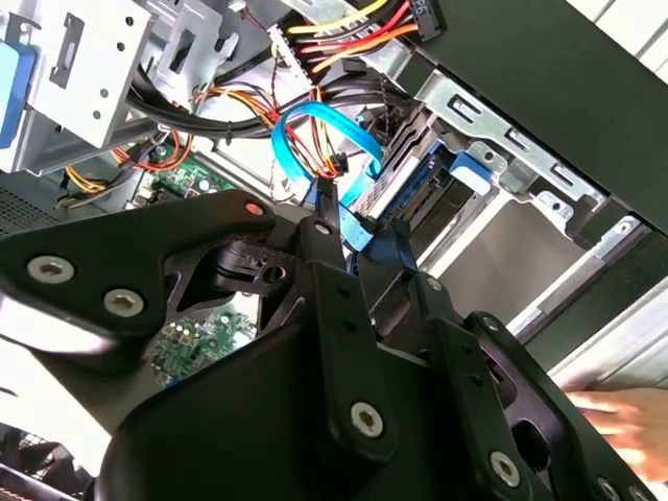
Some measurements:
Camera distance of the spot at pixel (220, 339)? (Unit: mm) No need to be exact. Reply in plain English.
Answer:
Depth: 398mm.
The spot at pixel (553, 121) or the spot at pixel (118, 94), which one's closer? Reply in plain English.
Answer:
The nearer one is the spot at pixel (553, 121).
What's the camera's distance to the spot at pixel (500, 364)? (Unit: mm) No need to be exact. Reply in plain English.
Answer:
Looks like 109mm.
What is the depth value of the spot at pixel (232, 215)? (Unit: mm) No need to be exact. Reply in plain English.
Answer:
Estimated at 103mm.
